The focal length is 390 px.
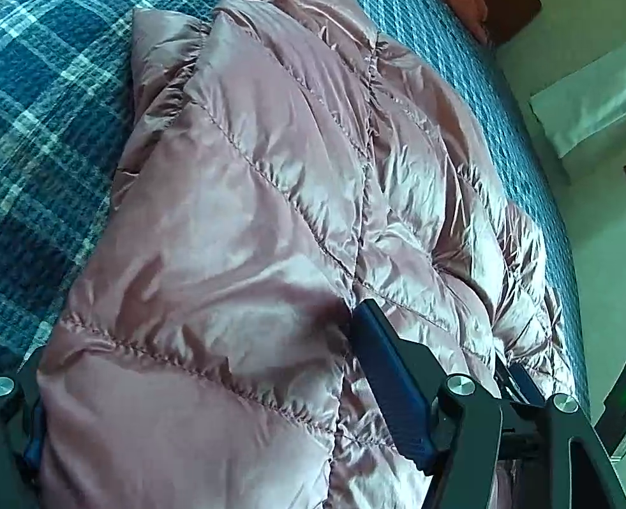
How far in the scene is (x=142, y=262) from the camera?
0.08 metres

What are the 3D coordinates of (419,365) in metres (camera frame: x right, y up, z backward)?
(0.028, -0.028, -0.096)

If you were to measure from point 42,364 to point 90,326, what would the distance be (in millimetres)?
16

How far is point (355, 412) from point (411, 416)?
0.04 m

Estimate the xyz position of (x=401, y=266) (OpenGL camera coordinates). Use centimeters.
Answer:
(3.8, -0.6, -16.9)

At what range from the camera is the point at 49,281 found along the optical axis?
0.11 m

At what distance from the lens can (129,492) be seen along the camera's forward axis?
0.208 ft

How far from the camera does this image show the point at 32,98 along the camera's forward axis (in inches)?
4.44

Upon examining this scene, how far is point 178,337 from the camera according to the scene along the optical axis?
0.279 ft

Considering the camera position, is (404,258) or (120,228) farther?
(404,258)

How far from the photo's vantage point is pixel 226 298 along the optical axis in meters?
0.09

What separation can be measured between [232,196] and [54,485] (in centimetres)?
8.4

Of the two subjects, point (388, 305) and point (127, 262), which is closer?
point (127, 262)

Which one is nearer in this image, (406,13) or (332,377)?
(332,377)

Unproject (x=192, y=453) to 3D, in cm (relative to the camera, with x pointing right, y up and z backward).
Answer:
(-2.4, -4.3, -7.5)

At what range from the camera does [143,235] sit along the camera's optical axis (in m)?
0.09

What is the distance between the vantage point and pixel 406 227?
0.633 feet

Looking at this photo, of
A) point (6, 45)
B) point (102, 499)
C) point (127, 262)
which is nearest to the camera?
point (102, 499)

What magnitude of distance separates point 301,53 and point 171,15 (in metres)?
0.06

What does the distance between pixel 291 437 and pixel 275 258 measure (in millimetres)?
48

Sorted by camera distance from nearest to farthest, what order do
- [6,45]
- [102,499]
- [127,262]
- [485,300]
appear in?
[102,499], [127,262], [6,45], [485,300]

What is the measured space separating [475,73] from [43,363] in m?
0.93

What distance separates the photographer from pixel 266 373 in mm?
98
